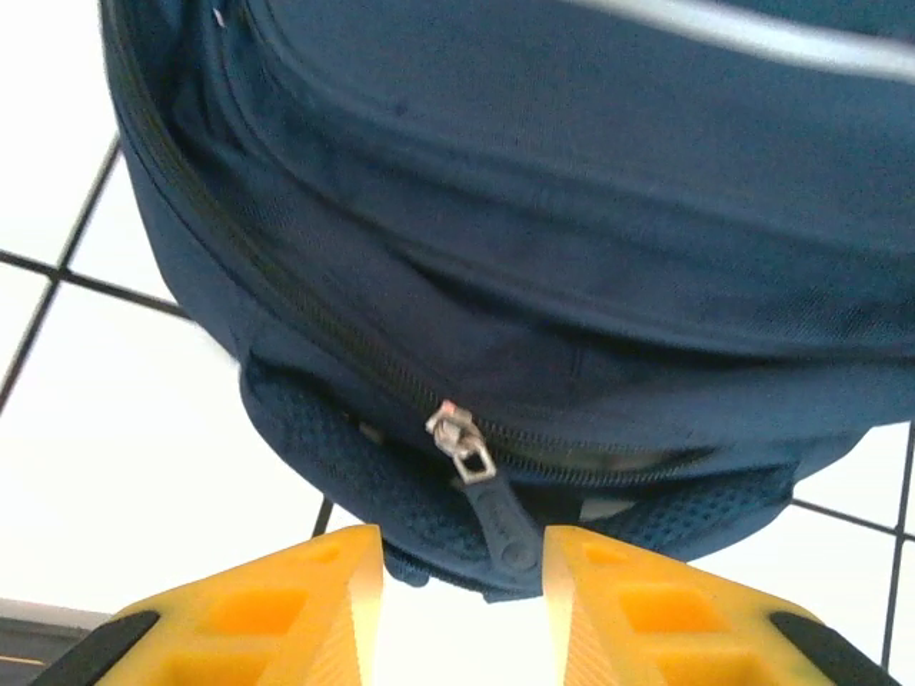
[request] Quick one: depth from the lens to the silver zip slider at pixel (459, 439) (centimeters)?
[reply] 12.4 cm
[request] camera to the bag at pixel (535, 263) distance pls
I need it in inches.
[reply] 5.8 in
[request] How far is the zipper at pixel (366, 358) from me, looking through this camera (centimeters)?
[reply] 12.6 cm
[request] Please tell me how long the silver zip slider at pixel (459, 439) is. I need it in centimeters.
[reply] 1.9 cm
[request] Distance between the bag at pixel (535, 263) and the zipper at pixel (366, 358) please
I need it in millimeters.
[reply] 52 mm
